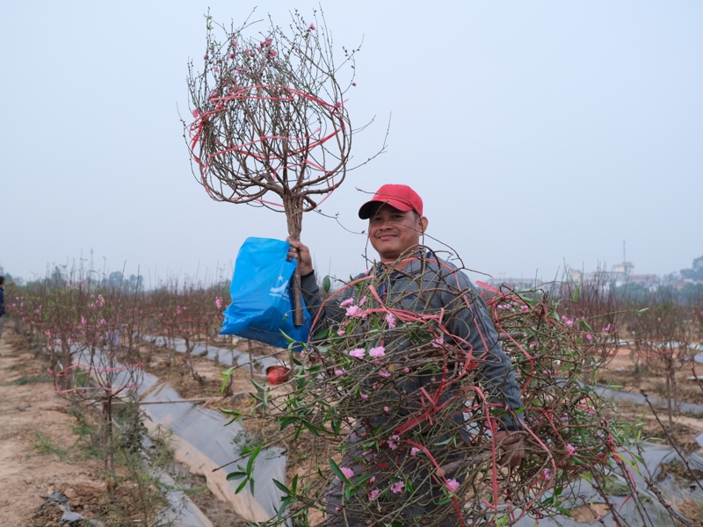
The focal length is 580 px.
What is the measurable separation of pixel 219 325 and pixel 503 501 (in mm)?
12758

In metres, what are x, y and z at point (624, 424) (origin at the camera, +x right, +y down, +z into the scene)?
(0.89, 0.53, 1.92)

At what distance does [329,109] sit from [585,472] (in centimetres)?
157

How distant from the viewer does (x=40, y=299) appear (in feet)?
37.3

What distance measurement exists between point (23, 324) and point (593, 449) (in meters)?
18.3

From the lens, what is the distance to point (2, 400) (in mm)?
7781

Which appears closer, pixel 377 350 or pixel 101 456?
pixel 377 350

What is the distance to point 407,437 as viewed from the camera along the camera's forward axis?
158 cm

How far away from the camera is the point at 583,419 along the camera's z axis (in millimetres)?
1863

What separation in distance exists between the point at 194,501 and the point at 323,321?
10.9ft

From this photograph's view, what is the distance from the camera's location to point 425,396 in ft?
5.04

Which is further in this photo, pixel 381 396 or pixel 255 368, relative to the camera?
pixel 255 368

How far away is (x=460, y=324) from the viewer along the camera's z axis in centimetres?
166

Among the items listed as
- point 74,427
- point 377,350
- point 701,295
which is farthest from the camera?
point 701,295

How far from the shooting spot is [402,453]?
1.60m

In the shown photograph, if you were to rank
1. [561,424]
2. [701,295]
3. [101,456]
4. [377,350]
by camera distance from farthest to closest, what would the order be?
[701,295], [101,456], [561,424], [377,350]

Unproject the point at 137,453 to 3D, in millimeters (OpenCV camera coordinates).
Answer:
(-2000, 1778, 5422)

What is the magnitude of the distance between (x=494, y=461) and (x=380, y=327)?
1.40 ft

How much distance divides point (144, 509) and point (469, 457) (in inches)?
112

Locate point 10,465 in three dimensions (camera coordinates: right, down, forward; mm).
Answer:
(-2828, 1678, 4799)

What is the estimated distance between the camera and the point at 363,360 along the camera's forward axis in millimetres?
1459

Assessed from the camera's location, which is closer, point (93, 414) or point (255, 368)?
point (93, 414)

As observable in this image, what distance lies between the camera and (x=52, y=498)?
3844 mm
